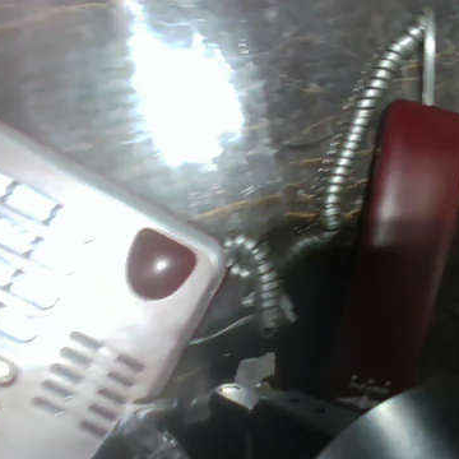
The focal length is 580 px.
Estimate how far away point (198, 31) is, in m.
0.315
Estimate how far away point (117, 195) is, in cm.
29.9
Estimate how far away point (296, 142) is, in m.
0.328
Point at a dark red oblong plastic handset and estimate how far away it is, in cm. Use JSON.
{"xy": [418, 166], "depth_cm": 30.7}
